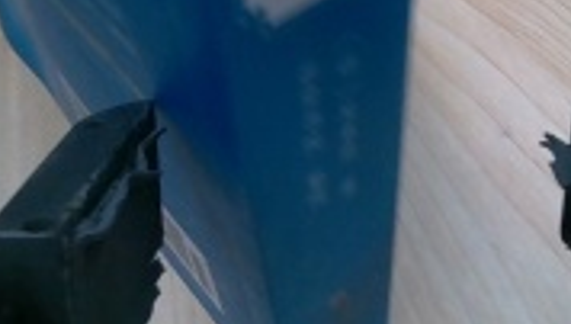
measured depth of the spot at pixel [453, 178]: 8.0 in.
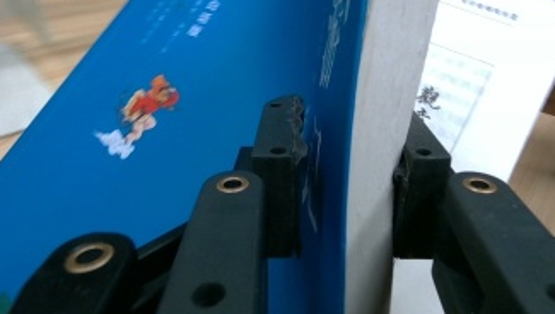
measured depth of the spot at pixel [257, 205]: 2.8 in.
